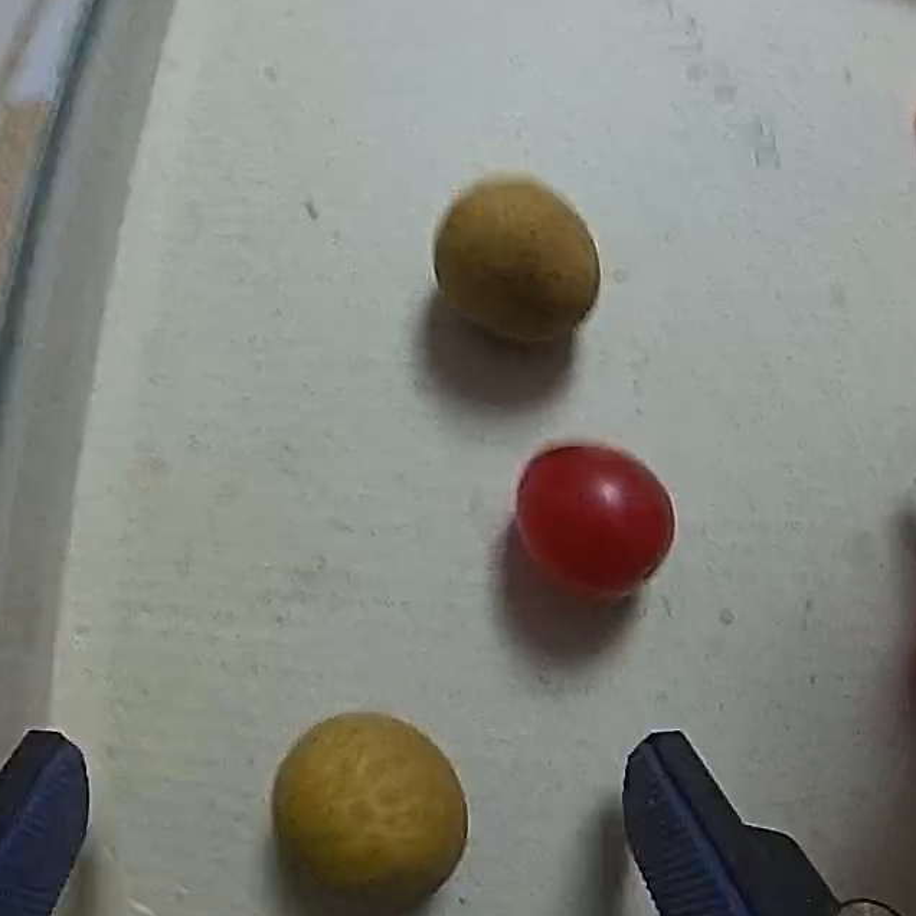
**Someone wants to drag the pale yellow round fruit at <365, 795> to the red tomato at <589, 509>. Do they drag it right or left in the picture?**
right

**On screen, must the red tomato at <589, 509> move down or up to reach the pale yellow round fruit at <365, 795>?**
down

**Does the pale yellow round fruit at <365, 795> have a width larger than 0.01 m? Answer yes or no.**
Yes

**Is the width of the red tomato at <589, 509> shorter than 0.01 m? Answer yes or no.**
No

